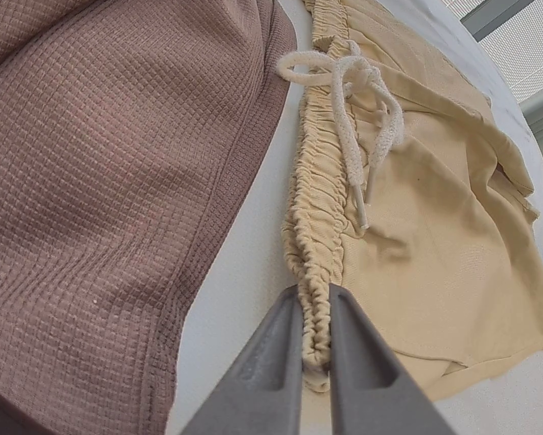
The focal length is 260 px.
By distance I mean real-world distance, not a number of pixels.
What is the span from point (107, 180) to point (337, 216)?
0.086 metres

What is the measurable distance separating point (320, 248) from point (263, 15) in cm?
14.3

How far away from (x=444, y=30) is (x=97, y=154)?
76.8 centimetres

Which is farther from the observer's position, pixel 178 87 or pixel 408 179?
pixel 408 179

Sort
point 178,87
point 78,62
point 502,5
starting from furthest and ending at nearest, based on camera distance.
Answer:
point 502,5
point 178,87
point 78,62

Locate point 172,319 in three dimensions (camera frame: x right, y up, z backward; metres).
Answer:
(-0.032, -0.034, -0.084)

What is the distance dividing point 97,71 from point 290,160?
0.316ft

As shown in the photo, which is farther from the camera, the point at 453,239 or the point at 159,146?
the point at 453,239

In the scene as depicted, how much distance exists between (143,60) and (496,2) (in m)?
1.618

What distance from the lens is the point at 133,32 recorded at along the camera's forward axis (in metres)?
0.074

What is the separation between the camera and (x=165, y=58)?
8.3 cm

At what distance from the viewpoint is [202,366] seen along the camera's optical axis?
0.094m

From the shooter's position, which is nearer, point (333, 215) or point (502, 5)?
point (333, 215)

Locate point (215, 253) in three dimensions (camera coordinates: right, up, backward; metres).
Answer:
(-0.022, -0.015, -0.106)

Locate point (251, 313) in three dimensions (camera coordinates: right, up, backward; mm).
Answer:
(-8, -39, -108)

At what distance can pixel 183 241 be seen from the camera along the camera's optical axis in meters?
0.089

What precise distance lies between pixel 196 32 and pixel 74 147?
0.214ft

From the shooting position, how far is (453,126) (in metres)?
0.181

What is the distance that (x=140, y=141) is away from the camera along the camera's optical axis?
0.262ft

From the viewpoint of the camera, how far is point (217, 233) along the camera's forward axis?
10.5cm

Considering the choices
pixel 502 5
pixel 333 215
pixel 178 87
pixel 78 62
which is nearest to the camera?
pixel 78 62

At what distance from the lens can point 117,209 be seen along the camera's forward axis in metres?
0.076

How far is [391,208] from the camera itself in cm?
14.1
